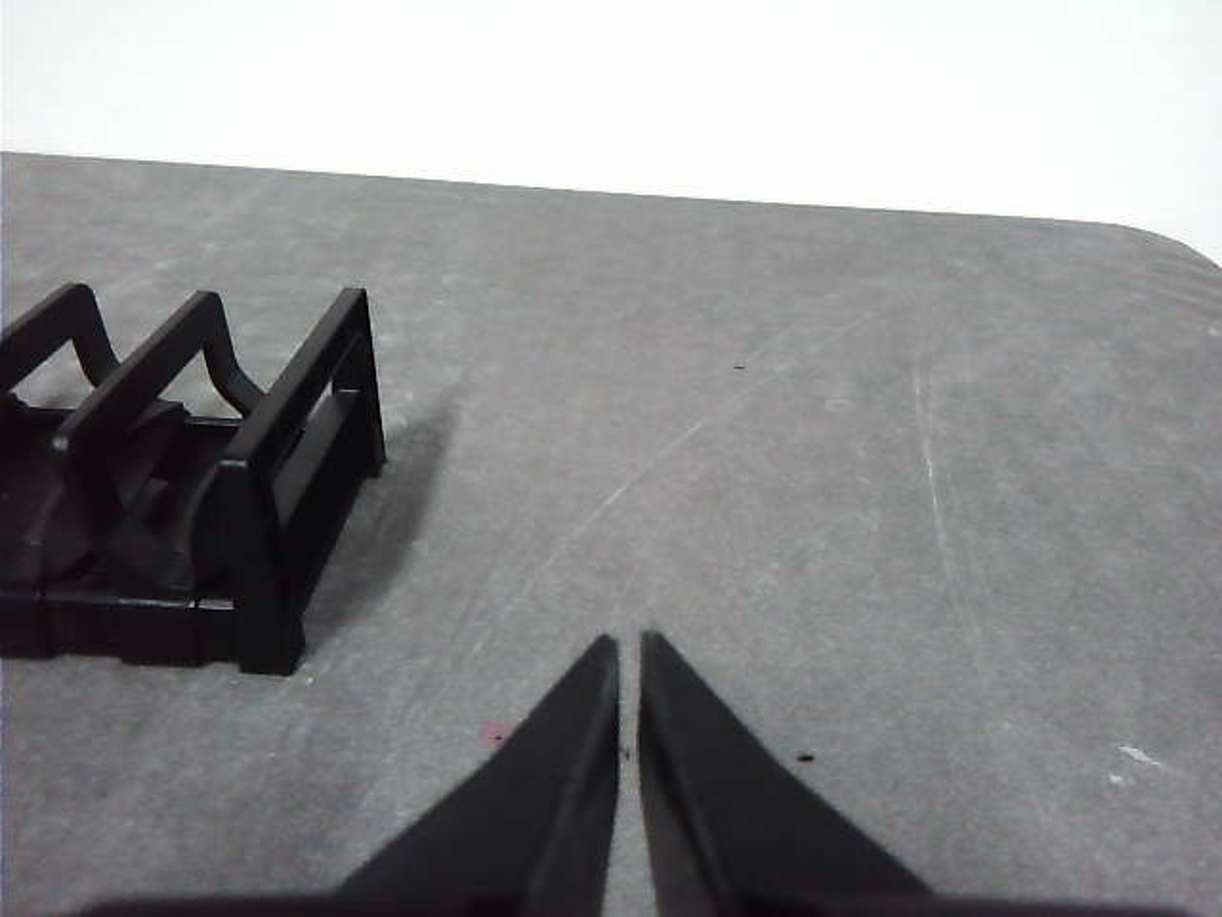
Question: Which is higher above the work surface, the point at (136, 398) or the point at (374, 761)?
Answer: the point at (136, 398)

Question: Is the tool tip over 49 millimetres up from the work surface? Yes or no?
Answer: yes

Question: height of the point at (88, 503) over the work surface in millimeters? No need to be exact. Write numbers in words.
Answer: fifty-six millimetres

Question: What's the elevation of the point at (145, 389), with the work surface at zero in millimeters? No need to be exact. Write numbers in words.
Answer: sixty-seven millimetres

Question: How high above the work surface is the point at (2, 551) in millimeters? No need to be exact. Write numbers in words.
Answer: twenty-six millimetres

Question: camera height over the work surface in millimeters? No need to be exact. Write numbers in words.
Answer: two hundred ten millimetres

